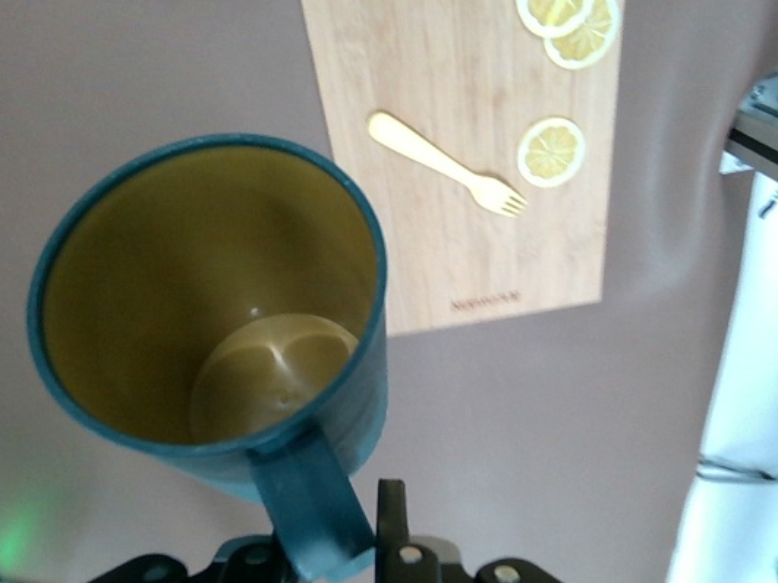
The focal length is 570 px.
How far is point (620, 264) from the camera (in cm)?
56.9
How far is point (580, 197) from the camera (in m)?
0.52
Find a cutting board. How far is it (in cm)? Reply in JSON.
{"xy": [425, 43], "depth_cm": 42.9}
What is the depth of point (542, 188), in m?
0.51
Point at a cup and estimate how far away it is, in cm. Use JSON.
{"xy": [207, 305], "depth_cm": 19.1}
